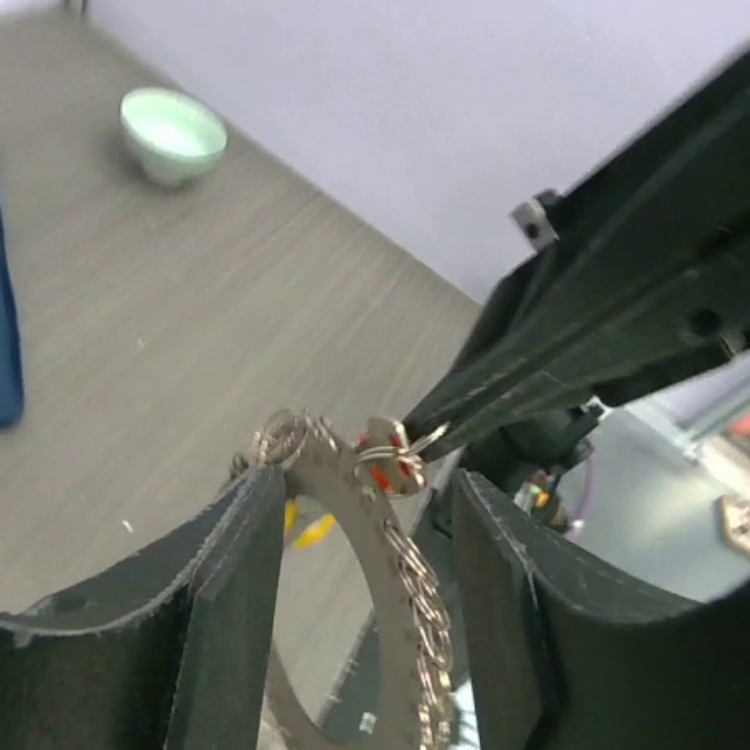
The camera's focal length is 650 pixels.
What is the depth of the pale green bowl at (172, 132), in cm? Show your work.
Actual size ≈ 11.3 cm
Edges: (139, 89), (202, 172)
Size in pixels = √((202 − 139)² + (172 − 89)²) = 104 px
Depth = focal length × actual size / size in pixels = 650 × 11.3 / 104 = 70.6 cm
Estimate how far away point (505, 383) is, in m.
0.17
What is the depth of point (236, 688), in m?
0.10
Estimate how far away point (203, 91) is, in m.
0.84
